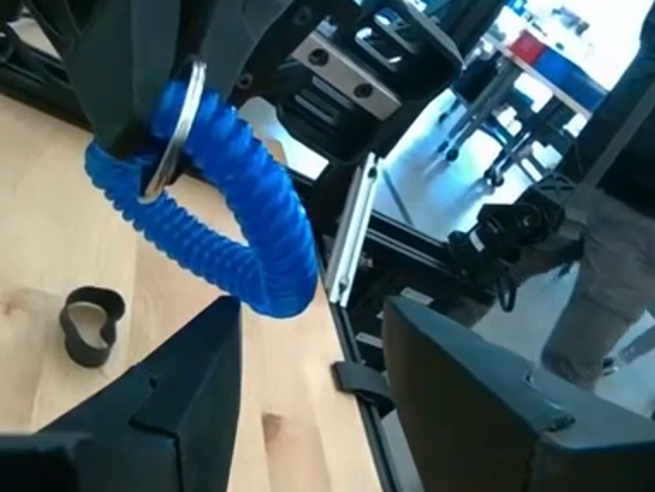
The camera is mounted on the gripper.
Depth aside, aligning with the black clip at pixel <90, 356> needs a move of 11 centimetres left and 12 centimetres down.
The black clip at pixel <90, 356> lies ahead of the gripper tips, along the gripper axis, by 17 centimetres.
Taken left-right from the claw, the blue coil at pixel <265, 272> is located 1 centimetre left.
